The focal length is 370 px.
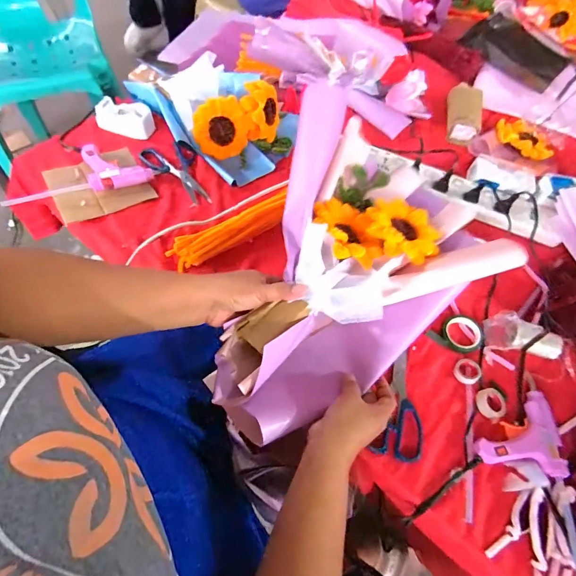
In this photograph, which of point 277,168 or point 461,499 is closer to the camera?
point 461,499

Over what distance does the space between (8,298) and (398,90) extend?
768mm

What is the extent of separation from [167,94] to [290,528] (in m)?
0.72

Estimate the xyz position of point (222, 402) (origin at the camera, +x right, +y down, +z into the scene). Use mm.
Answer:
(-78, 135, 432)

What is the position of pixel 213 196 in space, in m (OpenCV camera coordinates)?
(-0.135, -0.165, 0.664)

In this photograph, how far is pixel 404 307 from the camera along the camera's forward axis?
490 mm

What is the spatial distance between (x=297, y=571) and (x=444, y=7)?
1.30 m

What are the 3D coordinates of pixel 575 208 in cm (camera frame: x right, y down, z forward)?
(47.2, -13.0, 60.3)

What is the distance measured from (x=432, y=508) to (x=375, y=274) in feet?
0.95

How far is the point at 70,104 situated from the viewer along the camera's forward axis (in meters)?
1.49

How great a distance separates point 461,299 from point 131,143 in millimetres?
659

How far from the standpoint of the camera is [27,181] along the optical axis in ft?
2.24

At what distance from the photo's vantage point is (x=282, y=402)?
0.42 metres

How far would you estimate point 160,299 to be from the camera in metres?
0.40

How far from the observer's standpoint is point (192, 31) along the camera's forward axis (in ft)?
2.97

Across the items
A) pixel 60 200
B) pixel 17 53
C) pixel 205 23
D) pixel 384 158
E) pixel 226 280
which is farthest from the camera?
pixel 17 53

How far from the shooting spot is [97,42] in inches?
39.67

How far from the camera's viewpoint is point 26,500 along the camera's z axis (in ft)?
0.69

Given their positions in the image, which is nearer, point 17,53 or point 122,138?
point 122,138

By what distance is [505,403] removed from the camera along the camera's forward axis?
49.2cm

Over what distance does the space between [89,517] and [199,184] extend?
56.1cm

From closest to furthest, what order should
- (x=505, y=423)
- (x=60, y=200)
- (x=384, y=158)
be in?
1. (x=505, y=423)
2. (x=60, y=200)
3. (x=384, y=158)

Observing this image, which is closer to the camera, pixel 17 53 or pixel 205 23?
pixel 205 23
